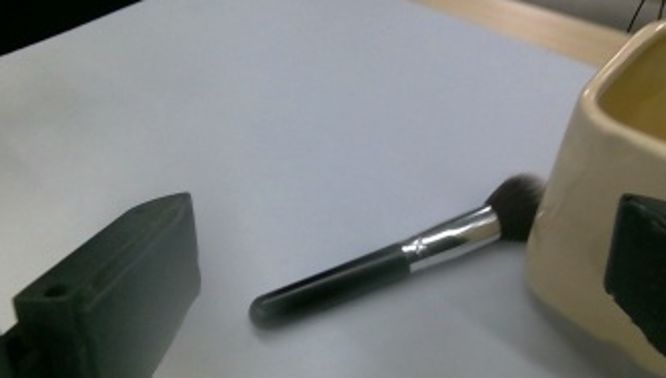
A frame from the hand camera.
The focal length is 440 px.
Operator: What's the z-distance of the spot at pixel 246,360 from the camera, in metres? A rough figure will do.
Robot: Approx. 0.21 m
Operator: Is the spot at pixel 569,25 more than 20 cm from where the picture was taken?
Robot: Yep
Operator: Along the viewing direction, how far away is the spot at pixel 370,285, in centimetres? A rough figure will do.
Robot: Approx. 21 cm
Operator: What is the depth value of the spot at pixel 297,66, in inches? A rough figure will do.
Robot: Approx. 14 in
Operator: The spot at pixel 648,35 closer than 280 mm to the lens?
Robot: Yep
